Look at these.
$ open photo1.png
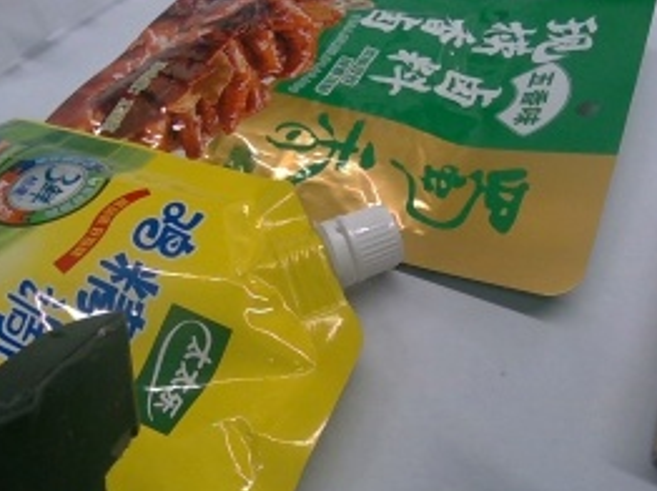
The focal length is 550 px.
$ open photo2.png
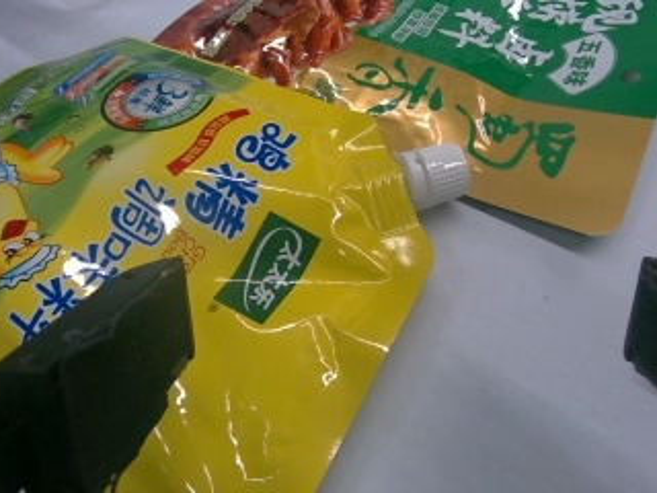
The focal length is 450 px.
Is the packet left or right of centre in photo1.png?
right
